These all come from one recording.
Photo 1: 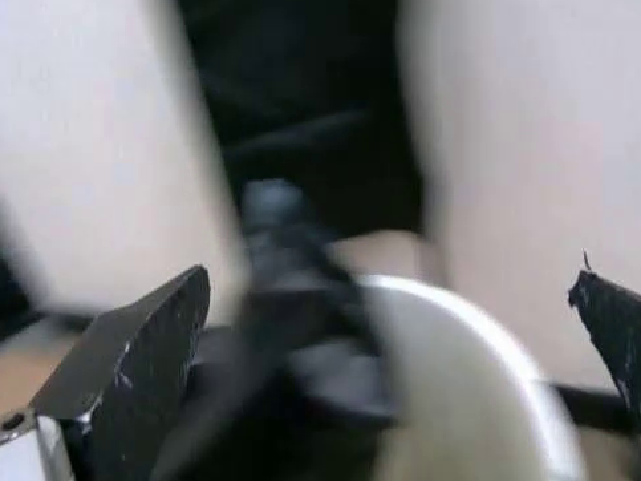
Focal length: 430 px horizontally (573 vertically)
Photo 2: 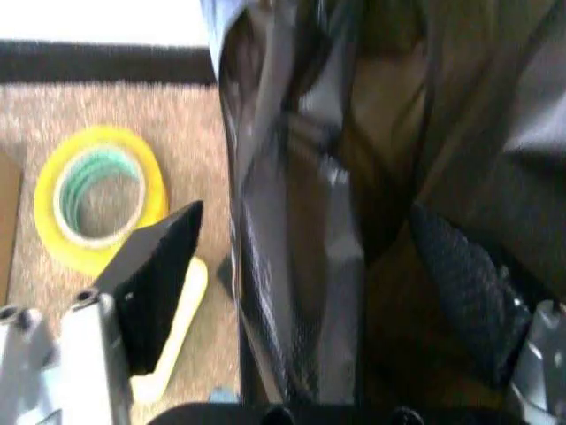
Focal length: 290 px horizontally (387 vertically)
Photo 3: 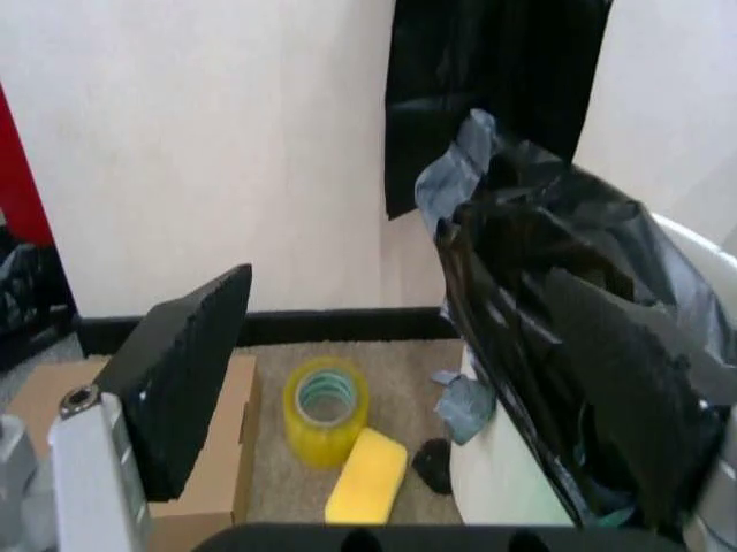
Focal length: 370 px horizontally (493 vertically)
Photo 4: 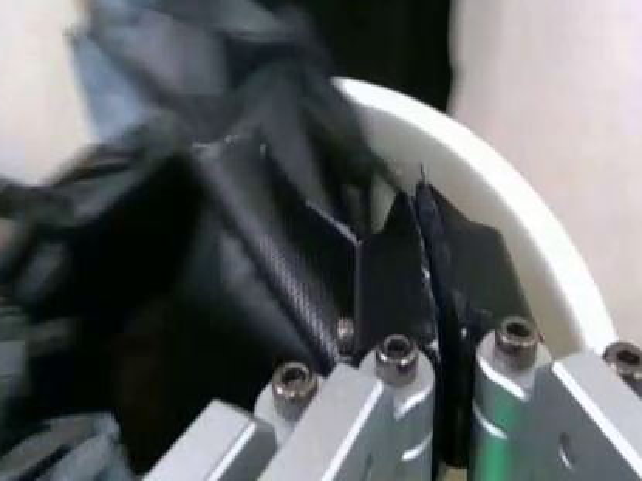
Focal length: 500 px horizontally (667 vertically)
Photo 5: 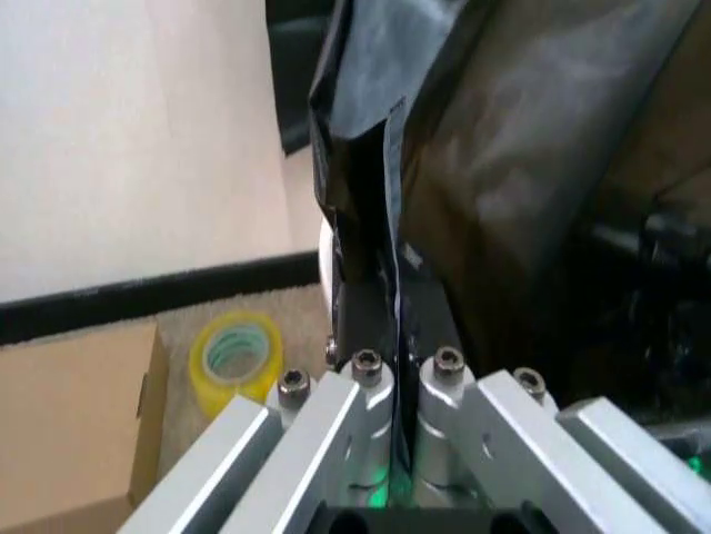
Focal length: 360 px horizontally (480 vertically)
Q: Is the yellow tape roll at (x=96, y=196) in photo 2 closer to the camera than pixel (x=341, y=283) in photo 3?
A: Yes
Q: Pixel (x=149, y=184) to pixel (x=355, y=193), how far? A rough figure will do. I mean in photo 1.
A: ~11 in
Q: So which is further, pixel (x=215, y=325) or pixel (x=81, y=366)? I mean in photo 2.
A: Pixel (x=215, y=325)
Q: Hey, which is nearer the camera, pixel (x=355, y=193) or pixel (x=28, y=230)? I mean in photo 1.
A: Pixel (x=355, y=193)
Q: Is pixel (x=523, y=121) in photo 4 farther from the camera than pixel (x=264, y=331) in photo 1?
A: Yes
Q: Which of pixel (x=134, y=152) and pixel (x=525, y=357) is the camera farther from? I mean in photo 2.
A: Pixel (x=134, y=152)
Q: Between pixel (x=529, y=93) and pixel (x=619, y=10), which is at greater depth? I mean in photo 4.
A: Pixel (x=529, y=93)
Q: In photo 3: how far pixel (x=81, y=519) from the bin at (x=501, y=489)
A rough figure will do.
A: ~15 in
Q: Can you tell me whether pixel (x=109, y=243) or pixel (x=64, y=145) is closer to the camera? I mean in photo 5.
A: Pixel (x=64, y=145)
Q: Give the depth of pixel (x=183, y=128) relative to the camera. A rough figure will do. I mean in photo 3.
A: ~20 in
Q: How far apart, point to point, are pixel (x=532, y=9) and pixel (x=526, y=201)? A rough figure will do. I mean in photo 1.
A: ~5 in
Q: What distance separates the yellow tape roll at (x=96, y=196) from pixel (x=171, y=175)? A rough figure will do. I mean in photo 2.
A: ~3 in
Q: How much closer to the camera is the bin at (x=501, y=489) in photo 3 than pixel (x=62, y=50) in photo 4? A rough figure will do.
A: 6 in
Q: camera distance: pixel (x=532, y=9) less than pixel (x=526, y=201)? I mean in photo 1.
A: Yes
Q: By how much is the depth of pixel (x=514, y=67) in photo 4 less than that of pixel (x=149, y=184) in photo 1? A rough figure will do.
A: 7 in
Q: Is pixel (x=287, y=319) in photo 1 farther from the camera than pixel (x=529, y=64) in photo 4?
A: No
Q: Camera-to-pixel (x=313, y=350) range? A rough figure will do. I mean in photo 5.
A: ~22 in
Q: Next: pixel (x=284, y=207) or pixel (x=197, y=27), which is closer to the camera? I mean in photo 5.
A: Pixel (x=197, y=27)
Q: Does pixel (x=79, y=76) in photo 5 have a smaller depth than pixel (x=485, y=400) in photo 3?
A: No
